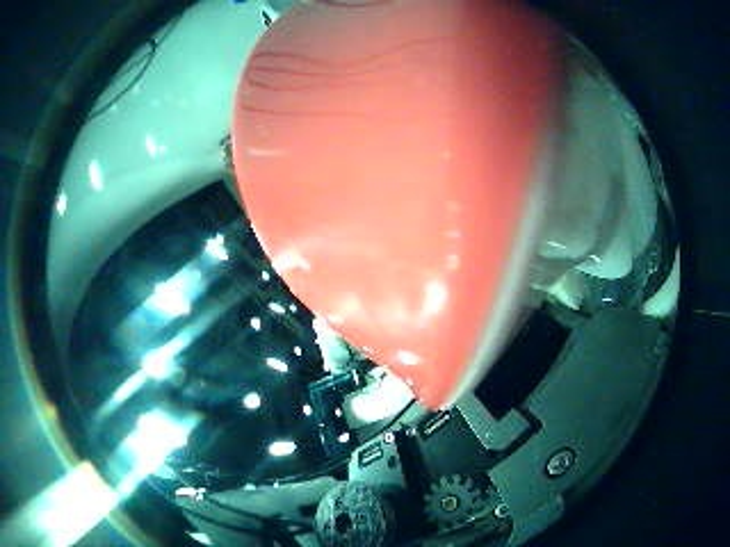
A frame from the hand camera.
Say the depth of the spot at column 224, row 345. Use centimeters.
255.6 cm
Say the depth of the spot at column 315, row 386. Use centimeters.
65.4 cm
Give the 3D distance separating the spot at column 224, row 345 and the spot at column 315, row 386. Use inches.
126.5 in
